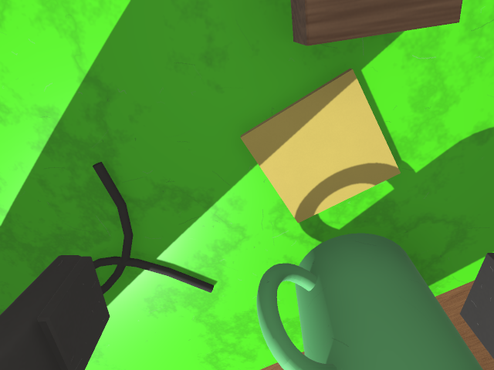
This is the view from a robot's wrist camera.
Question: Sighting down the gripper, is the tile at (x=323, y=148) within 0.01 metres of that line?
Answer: No.

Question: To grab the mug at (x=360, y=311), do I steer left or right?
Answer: right

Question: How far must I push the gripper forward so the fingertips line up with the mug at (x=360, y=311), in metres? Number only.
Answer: 0.041

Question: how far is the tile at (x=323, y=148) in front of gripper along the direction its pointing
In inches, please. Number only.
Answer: 3.8

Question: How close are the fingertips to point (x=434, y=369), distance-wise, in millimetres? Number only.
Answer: 83

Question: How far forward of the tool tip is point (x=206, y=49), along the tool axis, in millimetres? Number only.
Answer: 103

